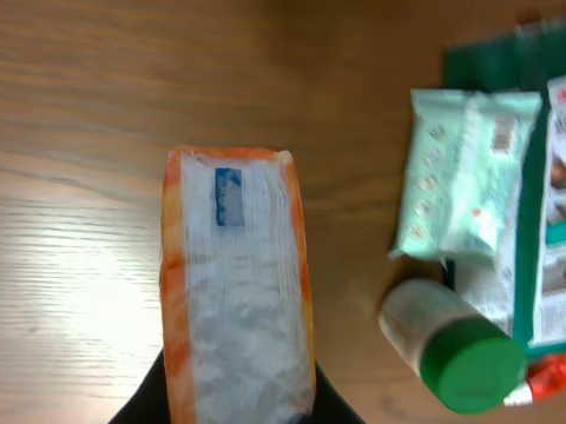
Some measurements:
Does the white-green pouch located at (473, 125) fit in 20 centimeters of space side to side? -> yes
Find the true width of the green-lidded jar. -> 6.1 centimeters
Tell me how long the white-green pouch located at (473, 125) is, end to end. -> 12.5 centimeters
